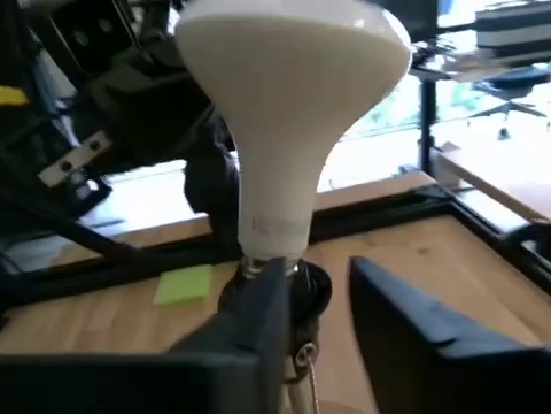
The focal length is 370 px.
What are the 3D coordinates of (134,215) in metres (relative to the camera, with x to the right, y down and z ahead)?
(-0.995, 0.061, 2.656)

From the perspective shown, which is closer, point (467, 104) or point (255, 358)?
point (255, 358)

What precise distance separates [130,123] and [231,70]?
4.90 inches

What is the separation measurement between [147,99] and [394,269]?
407mm

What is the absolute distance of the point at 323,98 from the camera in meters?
0.107

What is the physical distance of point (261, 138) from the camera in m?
0.117

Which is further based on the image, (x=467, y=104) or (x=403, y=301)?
(x=467, y=104)

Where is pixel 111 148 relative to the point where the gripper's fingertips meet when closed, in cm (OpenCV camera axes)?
(-10.7, -5.2, 10.6)

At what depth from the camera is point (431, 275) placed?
480 millimetres

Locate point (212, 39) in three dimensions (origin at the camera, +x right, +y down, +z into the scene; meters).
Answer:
(-0.017, -0.044, 0.099)

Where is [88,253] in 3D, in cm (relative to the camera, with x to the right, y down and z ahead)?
(-32.6, 8.1, 65.5)

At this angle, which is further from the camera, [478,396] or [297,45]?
[297,45]

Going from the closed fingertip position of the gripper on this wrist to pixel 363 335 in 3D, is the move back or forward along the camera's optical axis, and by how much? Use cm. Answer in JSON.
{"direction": "back", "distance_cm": 1.9}

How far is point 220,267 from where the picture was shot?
579 millimetres

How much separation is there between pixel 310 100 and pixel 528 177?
76.3cm

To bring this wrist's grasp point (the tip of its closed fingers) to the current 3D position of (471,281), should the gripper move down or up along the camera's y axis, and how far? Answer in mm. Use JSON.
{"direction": "down", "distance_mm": 74}

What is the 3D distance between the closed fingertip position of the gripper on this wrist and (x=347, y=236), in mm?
500

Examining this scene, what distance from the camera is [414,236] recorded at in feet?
1.849

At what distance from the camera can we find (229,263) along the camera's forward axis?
582mm

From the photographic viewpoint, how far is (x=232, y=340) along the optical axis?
0.198 feet

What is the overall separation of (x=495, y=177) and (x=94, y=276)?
0.754 metres

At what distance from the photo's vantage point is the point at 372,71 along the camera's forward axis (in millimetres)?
104

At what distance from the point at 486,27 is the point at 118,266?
2032 mm

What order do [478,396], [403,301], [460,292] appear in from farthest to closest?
[460,292] → [403,301] → [478,396]

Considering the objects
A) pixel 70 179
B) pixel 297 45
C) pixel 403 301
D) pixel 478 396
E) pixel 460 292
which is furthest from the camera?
pixel 460 292

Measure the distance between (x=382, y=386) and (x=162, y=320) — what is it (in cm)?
46.2

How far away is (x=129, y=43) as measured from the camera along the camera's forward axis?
24.1cm
